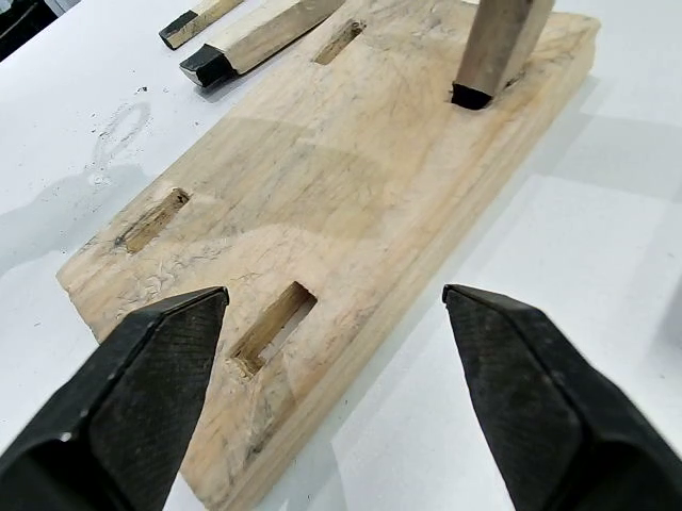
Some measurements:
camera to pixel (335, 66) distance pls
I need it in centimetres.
17.4 centimetres.
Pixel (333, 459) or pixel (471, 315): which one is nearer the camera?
Pixel (471, 315).
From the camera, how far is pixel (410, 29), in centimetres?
17.0 centimetres.
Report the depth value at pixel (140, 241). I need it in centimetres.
15.6 centimetres.
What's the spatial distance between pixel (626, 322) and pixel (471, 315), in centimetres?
7.3 centimetres.
